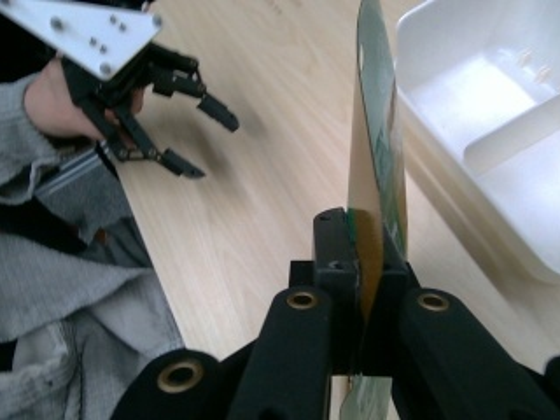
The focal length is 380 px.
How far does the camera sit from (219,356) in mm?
326

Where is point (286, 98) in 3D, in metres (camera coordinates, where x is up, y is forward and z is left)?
(0.121, 0.413, -0.008)

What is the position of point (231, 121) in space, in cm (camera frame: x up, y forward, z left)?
(8.2, 35.6, 4.4)

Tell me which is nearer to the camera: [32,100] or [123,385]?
[32,100]

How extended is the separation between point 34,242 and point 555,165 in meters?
0.575

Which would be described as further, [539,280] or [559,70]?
[559,70]

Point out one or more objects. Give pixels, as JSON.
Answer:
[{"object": "packet", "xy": [375, 158]}]

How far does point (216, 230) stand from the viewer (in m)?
0.375

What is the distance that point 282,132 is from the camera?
39.7cm

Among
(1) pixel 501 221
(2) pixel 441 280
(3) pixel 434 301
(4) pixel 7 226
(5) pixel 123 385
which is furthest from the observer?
(4) pixel 7 226

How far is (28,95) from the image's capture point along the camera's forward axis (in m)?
0.359

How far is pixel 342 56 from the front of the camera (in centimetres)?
41.3

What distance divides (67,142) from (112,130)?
11.9 cm

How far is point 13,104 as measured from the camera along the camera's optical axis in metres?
0.364

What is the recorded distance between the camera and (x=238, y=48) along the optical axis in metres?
0.463

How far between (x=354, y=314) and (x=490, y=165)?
29.3cm

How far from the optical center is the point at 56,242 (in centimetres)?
52.2

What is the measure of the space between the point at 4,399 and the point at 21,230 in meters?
0.219
